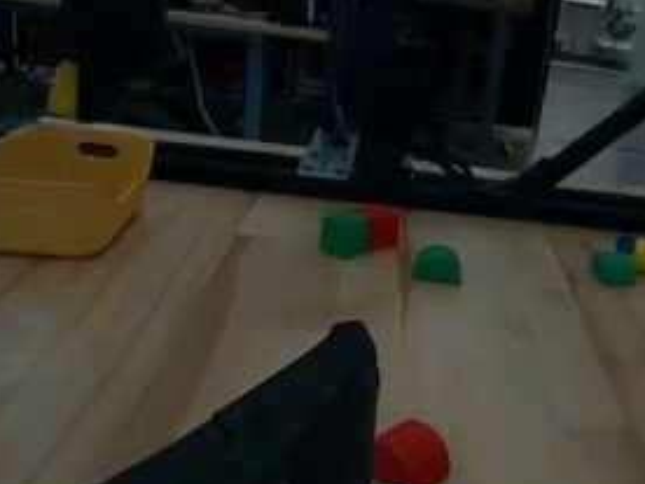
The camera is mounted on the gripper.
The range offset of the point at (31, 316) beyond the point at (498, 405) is 74 mm.
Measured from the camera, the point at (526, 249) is 674 mm away.
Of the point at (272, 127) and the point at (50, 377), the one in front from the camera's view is the point at (50, 377).
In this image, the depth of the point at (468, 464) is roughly 382 mm.
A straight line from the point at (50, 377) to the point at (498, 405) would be 248 mm long.
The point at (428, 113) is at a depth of 743 mm.
